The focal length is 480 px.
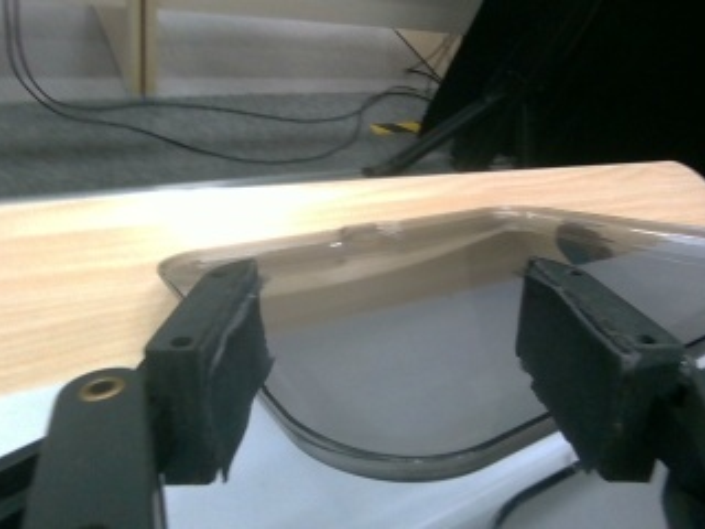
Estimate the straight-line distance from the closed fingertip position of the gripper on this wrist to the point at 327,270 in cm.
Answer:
14.0

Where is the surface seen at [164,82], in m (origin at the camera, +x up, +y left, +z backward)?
(0.519, 0.538, -1.342)

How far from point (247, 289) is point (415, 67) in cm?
196.9

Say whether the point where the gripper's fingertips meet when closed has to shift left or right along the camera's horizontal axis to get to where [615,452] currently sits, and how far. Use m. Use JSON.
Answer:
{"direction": "right", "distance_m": 0.032}

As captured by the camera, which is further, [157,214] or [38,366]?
[157,214]

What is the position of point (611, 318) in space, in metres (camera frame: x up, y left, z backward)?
(-0.009, -0.043, -0.080)

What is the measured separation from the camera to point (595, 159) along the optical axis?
1.251m

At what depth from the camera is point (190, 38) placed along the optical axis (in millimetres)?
1513

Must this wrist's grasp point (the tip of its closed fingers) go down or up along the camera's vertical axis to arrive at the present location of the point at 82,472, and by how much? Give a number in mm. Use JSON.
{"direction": "down", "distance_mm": 17}

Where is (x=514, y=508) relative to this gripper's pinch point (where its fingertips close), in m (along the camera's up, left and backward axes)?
(-0.087, -0.054, -0.070)

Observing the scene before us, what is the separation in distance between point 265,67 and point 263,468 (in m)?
1.615

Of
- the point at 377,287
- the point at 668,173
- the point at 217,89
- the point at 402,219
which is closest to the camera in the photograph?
the point at 377,287

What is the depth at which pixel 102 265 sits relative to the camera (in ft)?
0.664

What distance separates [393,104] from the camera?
1.696m

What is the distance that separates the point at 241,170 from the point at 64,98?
18.53 inches

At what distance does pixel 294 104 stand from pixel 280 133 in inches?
6.56

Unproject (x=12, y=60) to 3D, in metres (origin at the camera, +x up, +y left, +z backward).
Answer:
(0.515, 0.860, -1.174)

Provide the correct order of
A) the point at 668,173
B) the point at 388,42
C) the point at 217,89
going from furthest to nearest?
the point at 388,42, the point at 217,89, the point at 668,173

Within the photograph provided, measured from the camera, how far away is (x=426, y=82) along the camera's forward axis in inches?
73.11

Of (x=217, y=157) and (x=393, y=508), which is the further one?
(x=217, y=157)

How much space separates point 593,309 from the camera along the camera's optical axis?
82mm

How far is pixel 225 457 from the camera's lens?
0.076m

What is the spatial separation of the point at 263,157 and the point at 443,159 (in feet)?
1.779

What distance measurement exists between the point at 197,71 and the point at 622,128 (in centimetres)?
118.9

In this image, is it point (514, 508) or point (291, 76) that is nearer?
point (514, 508)

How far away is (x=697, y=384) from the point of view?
0.219 ft

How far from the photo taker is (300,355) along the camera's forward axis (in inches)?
7.51
